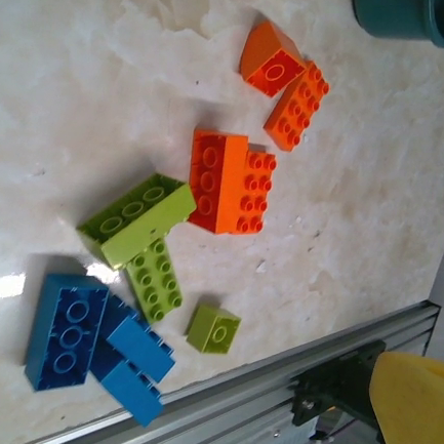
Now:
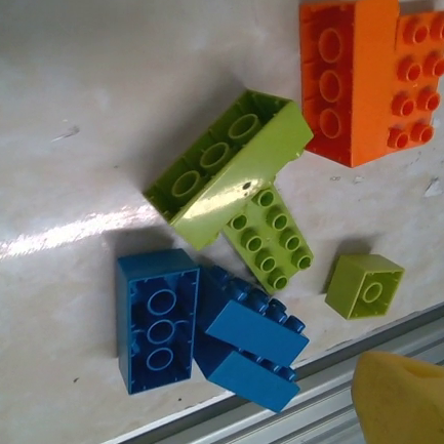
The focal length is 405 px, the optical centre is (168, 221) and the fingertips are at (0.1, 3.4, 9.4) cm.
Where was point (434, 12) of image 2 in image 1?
[265, 153]
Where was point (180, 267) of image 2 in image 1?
[95, 285]
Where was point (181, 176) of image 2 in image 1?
[108, 219]
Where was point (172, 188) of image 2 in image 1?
[100, 226]
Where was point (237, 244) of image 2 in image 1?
[134, 279]
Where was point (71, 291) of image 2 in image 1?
[3, 297]
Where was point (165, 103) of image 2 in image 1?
[105, 168]
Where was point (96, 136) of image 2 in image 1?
[55, 180]
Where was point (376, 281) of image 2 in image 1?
[223, 325]
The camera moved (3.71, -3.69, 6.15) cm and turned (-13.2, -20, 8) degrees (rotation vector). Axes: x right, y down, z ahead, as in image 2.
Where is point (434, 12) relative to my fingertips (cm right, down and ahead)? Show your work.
Match in image 1: (265, 153)
Lens distortion: too large to triangulate
Estimated depth ≈ 17.8 cm
Right of the camera ≈ 11.9 cm
Down from the camera ≈ -9.3 cm
Offset = (right, down, depth) − fingertips = (11.9, -9.3, 17.8) − (0.1, 3.4, 9.4) = (11.8, -12.7, 8.4) cm
Between the fingers? no
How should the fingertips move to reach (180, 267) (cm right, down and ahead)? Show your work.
Match in image 1: (95, 285)
Lens distortion: small
Without the rotation = (95, 285) rotated by (13.2, 20, -8) degrees = (241, 190)
Parallax in y = 190 − 267 = -77 px
Pixels from centre = 190 − 221 = -31 px
Depth = (focal length × move down − pixels from centre × move ahead) / parallax = (405 × (-3.69) − (-31) × 6.15) / (-77) = (-1494.45 − (-190.65)) / (-77) = -1303.8 / (-77) = 16.9 cm
Right of the camera = (x − centre x) × depth / focal length = (180 − 168) × 16.9 / 405 = 0.5 cm
Down from the camera = (y − centre y) × depth / focal length = (267 − 221) × 16.9 / 405 = 1.9 cm
Offset = (right, down, depth) − fingertips = (0.5, 1.9, 16.9) − (0.1, 3.4, 9.4) = (0.4, -1.5, 7.5) cm
Between the fingers? no
